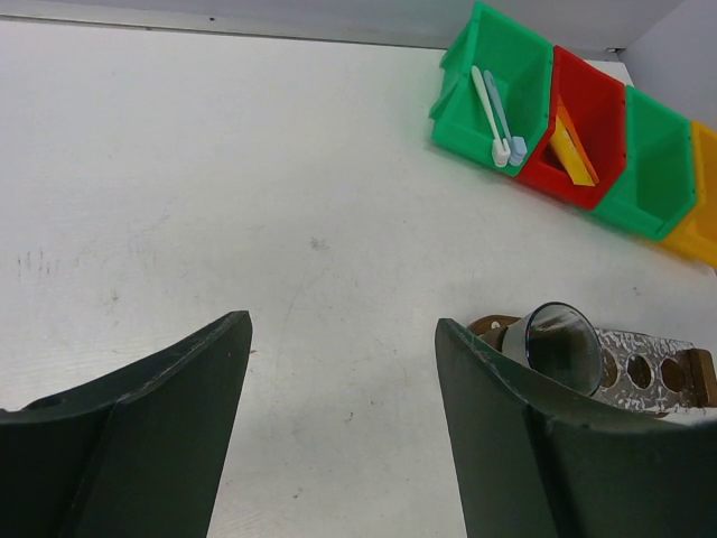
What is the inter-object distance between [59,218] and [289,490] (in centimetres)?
31.1

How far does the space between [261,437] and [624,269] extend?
52.7cm

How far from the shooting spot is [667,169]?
2.049ft

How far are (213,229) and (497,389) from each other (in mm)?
383

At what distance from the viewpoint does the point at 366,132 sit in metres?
0.521

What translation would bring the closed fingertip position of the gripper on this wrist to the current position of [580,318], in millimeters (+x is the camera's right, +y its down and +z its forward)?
(196, 21, 223)

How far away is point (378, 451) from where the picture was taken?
418 millimetres

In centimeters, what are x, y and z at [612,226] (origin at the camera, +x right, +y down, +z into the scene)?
(36.4, -6.7, 62.1)

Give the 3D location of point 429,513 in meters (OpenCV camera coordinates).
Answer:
(0.070, 0.229, 0.417)

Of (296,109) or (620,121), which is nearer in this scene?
(296,109)

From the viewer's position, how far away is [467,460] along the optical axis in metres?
0.107

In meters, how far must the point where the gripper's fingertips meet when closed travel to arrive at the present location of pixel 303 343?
0.282

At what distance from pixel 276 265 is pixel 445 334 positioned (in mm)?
319

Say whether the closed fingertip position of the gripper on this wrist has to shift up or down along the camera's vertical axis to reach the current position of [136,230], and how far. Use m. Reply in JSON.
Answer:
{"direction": "up", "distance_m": 0.057}

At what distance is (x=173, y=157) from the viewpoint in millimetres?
431

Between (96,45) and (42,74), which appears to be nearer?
(42,74)

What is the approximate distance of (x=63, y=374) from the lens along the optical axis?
13.74 inches

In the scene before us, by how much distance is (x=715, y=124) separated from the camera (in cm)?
68.5

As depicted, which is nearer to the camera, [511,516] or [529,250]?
[511,516]

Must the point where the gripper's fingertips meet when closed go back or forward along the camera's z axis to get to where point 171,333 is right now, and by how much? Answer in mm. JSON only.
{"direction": "forward", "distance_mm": 236}

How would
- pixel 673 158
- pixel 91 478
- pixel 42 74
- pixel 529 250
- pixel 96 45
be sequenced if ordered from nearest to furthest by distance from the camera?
pixel 91 478 → pixel 42 74 → pixel 96 45 → pixel 529 250 → pixel 673 158

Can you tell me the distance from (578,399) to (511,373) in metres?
0.016

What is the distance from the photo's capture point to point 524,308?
0.526m

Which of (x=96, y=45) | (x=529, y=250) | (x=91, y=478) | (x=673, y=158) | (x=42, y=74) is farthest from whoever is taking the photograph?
(x=673, y=158)

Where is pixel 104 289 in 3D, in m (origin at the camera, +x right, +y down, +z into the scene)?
(-0.217, 0.014, 0.377)

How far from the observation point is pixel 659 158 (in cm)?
64.4

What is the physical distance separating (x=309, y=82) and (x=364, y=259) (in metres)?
0.222
